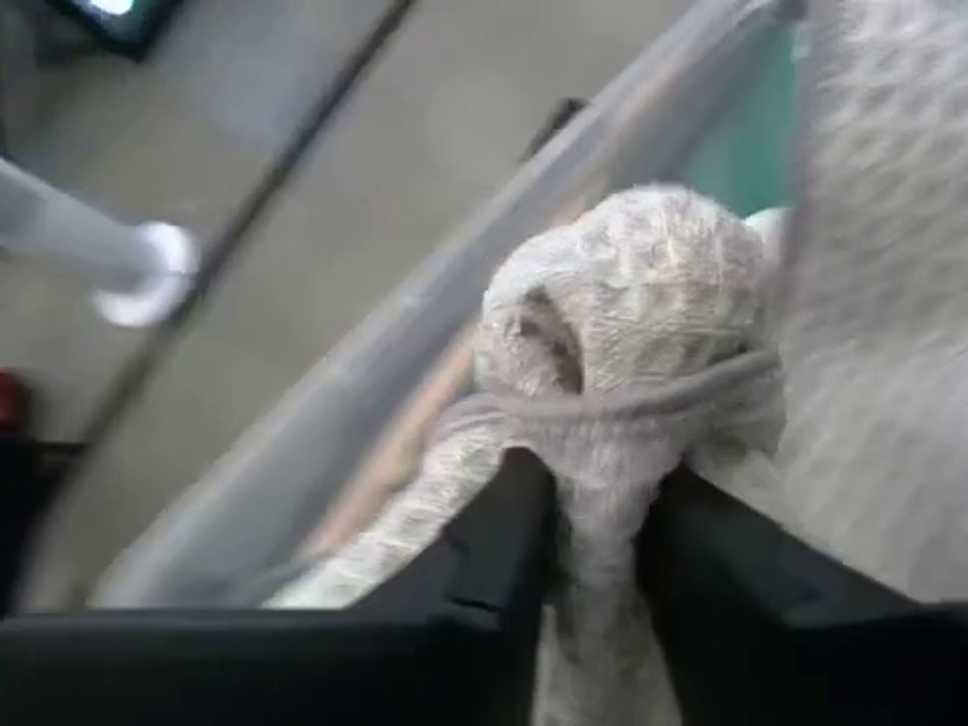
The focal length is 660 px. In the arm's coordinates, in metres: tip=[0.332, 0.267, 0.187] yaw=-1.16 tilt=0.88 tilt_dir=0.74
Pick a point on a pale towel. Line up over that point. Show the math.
Pale towel: at (612, 474)
Going straight down, the gripper lands at: (586, 482)
Offset right in the picture ≈ 0.009 m
Offset up in the picture ≈ -0.005 m
Picture right, in the arm's axes = (cos(yaw), sin(yaw)) = (cos(-1.16), sin(-1.16)) = (0.399, -0.917)
Picture up, in the arm's axes = (-sin(yaw), cos(yaw)) = (0.917, 0.399)
Move = offset right × picture right + offset up × picture up = 0.009 × (0.399, -0.917) + (-0.005) × (0.917, 0.399) = (-0.001, -0.010) m
Target = tip + move = (0.332, 0.267) + (-0.001, -0.010) = (0.331, 0.257) m
Distance to move = √((-0.001)² + (-0.010)²) = 0.010 m
Lined up to begin with (within 0.02 m)? 0.010 < 0.02, so yes
